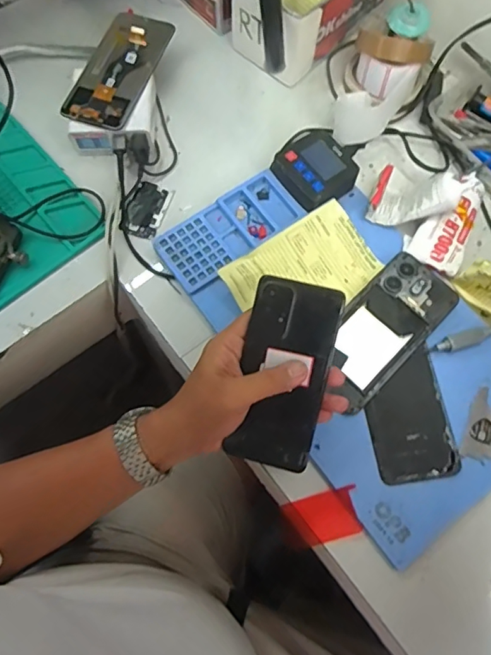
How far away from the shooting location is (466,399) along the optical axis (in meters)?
0.471

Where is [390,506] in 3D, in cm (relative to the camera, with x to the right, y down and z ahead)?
(12.8, 15.7, 43.9)

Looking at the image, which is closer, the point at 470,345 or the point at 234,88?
the point at 470,345

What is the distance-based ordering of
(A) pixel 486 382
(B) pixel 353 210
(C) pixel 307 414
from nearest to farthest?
1. (C) pixel 307 414
2. (A) pixel 486 382
3. (B) pixel 353 210

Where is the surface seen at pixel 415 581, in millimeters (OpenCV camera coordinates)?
(145, 216, 425)

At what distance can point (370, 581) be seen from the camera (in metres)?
0.427

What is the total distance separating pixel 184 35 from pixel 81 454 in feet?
1.636

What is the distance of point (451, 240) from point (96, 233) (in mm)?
366

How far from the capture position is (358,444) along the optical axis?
17.86 inches

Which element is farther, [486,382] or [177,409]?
[486,382]

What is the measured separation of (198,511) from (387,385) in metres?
0.307

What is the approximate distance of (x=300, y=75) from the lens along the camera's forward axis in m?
0.591

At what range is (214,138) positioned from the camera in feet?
1.875

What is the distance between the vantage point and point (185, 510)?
2.050 feet

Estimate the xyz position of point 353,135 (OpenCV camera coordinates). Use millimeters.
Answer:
(117, -208, 543)

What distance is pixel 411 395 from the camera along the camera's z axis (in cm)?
46.9

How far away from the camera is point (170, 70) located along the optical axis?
1.962 feet

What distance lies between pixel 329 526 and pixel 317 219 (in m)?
0.294

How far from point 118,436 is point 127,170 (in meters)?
0.291

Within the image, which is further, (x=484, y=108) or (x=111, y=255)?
(x=484, y=108)

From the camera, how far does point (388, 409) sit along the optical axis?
46.5 cm

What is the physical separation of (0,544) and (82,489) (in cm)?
7.7

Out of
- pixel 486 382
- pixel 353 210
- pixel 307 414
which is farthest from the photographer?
pixel 353 210
